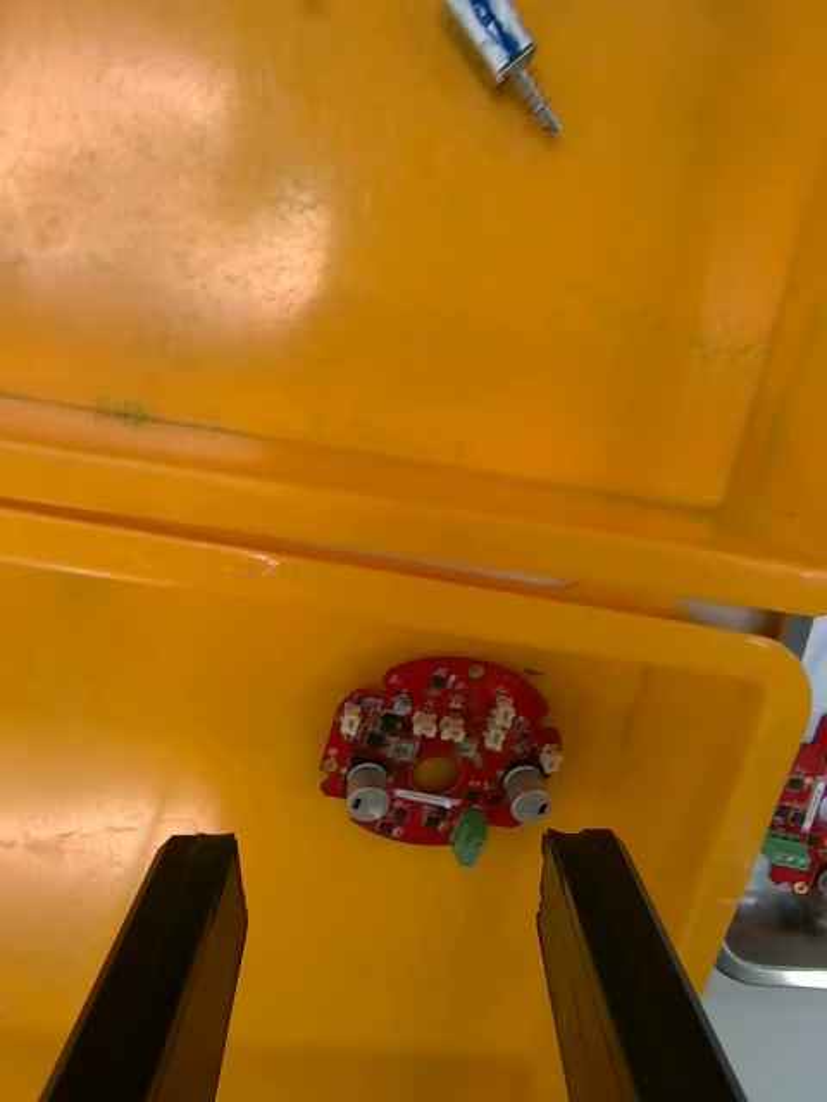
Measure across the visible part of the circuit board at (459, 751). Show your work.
Real size ≈ 9.2 cm
Edge pixels: (324, 751), (560, 751)
Apparent size = 560 - 324 = 236 px
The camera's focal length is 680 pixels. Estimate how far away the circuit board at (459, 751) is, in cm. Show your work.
Depth = focal length · real size / apparent size = 680 · 9.2 / 236 = 26.5 cm
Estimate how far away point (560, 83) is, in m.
0.223
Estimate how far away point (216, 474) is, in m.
0.179
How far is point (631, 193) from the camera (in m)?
0.234
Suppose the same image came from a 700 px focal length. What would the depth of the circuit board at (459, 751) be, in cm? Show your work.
Depth = focal length · real size / apparent size = 700 · 9.2 / 236 = 27.3 cm
